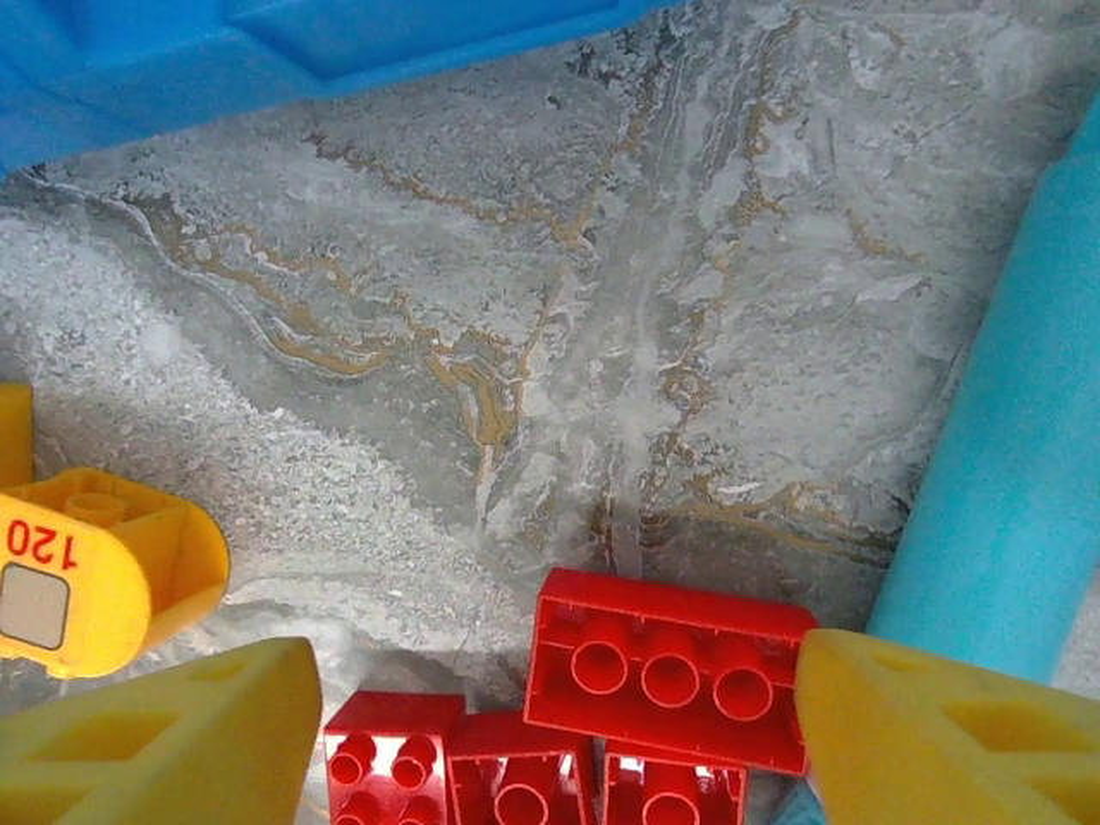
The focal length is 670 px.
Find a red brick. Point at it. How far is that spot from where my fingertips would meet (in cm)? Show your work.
Where the fingertips would meet: pixel (560, 667), depth ≈ 9.3 cm
Red brick: pixel (671, 666), depth ≈ 15.0 cm
Forward = object depth - fingertip depth = 15.0 - 9.3 = 5.7 cm
Right of the fingertips ≈ 2.6 cm
Down from the fingertips ≈ 2.1 cm
Straight-line distance = sqrt(forward^2 + right^2 + down^2) = sqrt(5.7^2 + 2.6^2 + 2.1^2) = 6.6 cm
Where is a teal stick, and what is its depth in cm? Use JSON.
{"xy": [1014, 464], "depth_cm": 13.1}
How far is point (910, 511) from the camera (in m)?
0.160
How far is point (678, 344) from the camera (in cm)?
16.4
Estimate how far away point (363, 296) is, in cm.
17.5
